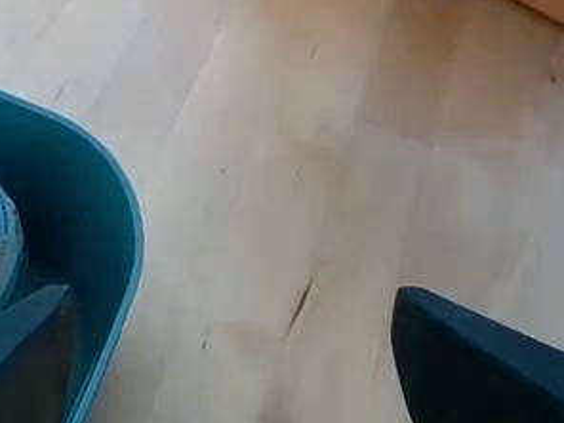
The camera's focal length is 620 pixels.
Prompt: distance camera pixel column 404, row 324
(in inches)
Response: 4.2 in

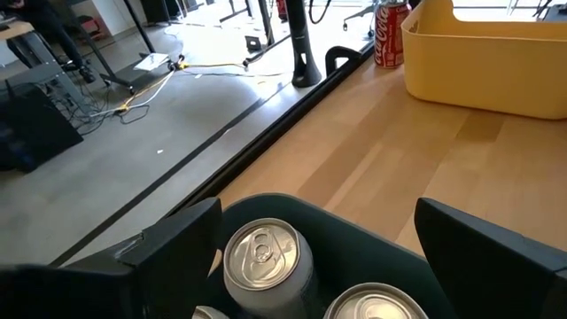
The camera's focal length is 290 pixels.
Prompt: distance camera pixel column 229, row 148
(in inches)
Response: 81.7 in

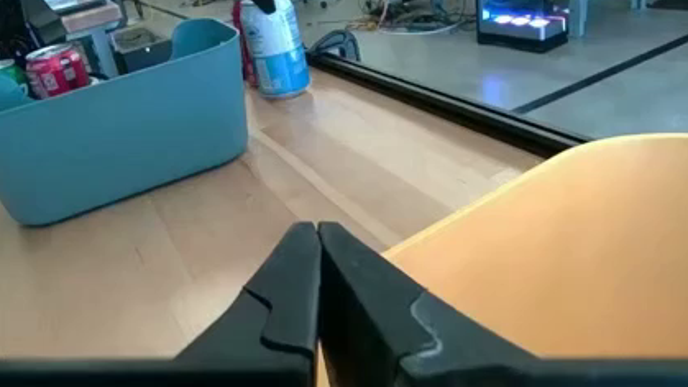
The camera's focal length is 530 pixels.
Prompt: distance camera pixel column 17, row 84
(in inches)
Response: 22.7 in

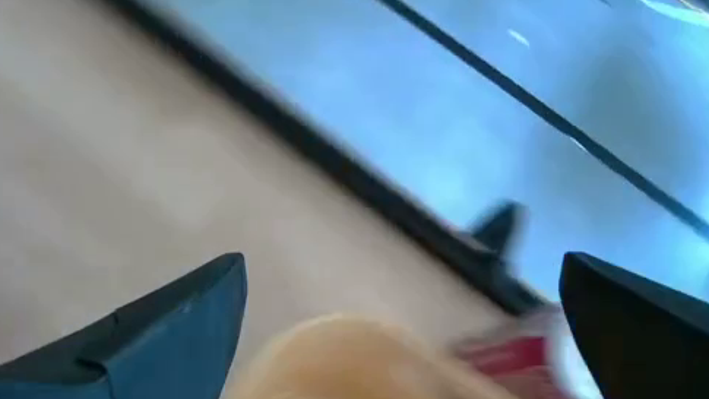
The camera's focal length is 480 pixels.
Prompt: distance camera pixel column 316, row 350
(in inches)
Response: 8.6 in

